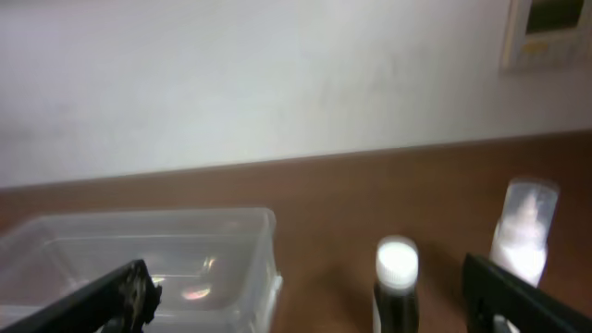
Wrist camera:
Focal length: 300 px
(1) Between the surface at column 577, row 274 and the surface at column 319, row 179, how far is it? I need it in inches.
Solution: About 14.3 inches
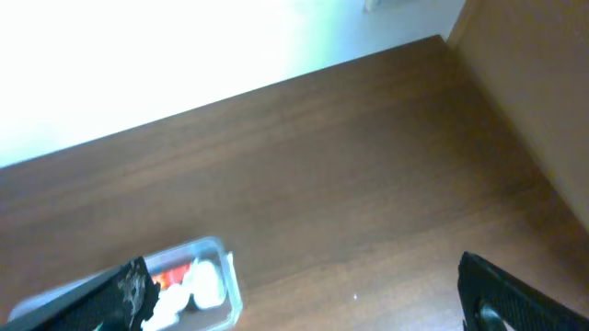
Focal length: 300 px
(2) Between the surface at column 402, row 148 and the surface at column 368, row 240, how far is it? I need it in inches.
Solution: About 8.0 inches
